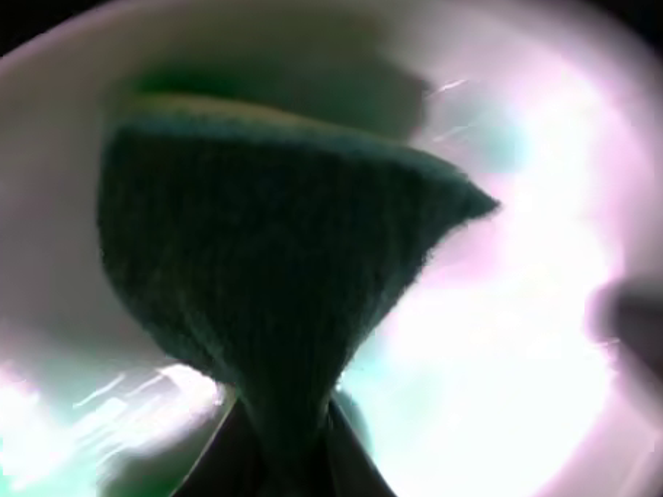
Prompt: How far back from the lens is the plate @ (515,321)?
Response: 4.9 inches

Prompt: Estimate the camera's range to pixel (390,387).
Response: 4.6 inches

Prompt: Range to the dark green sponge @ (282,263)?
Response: 3.2 inches

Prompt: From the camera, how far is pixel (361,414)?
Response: 4.7 inches

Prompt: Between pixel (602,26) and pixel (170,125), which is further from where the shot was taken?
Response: pixel (602,26)

